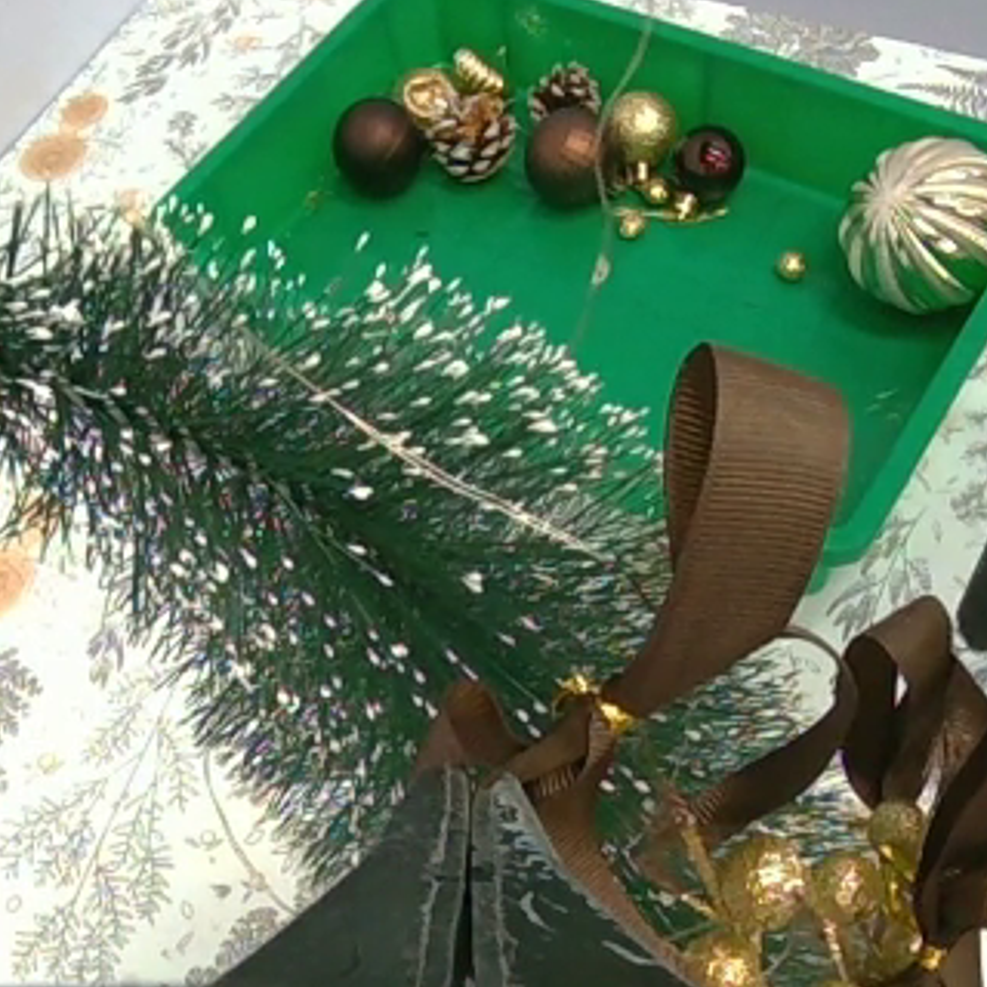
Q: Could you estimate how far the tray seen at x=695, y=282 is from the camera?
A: 599 mm.
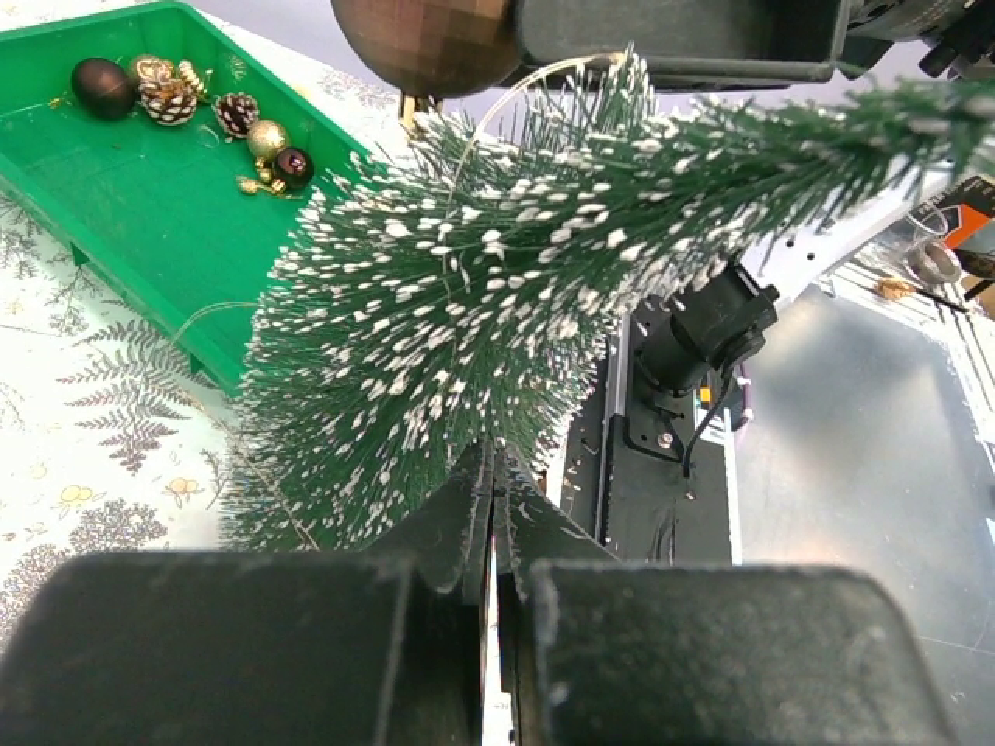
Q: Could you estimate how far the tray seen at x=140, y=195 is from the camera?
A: 507 mm.
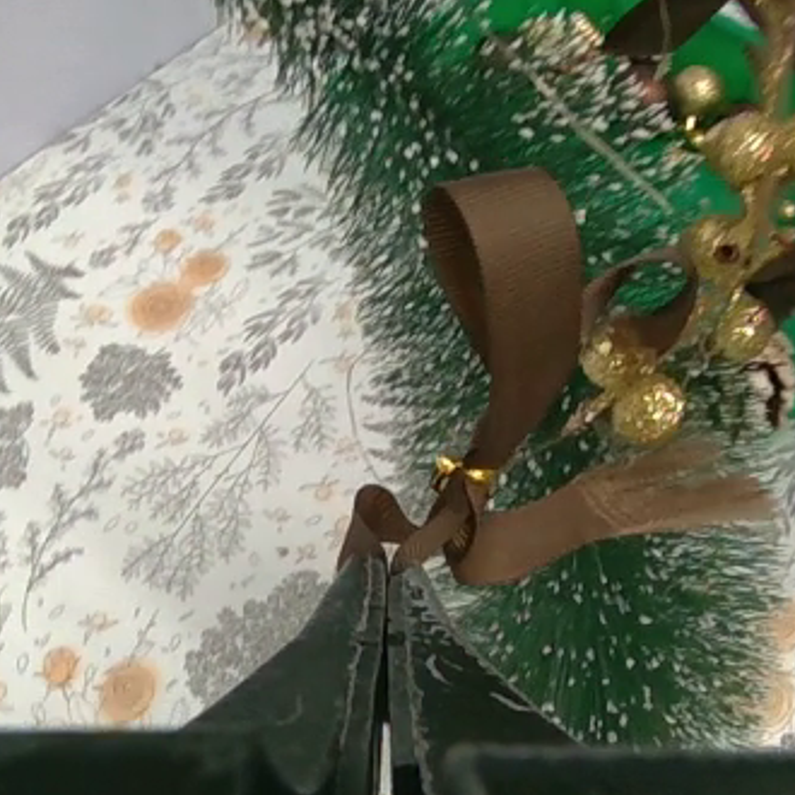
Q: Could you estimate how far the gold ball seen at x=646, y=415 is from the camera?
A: 173 mm.
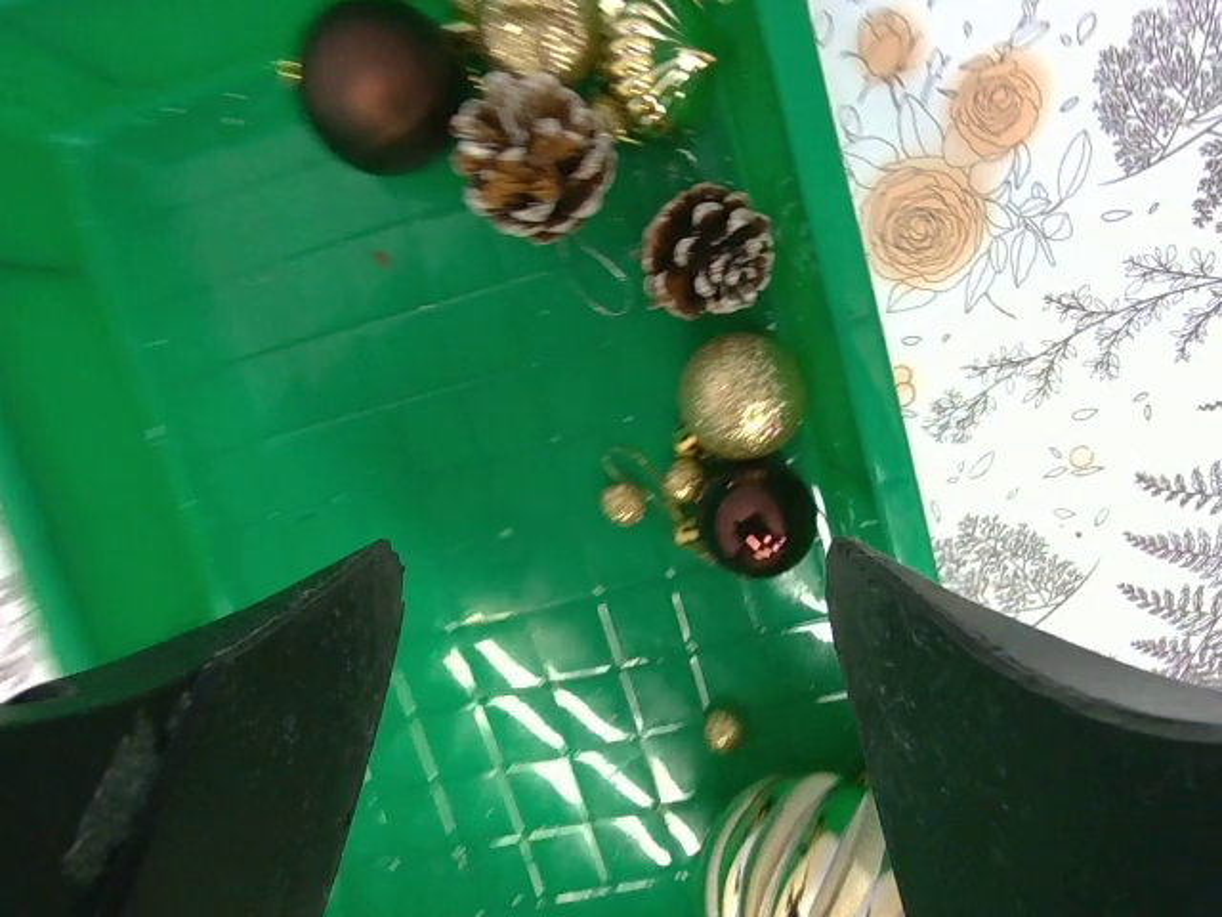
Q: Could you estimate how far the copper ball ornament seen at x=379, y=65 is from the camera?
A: 200 mm.
